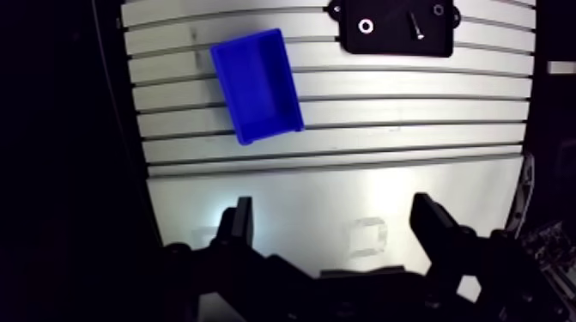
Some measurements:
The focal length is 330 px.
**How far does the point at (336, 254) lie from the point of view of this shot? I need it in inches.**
about 26.1 in

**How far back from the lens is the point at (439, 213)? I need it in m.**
about 0.142 m

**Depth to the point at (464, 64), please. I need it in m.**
about 0.532 m

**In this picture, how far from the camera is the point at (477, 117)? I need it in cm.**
about 57.5 cm

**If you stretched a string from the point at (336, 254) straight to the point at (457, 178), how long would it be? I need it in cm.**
about 29.8 cm

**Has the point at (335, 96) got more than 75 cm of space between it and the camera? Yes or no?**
no

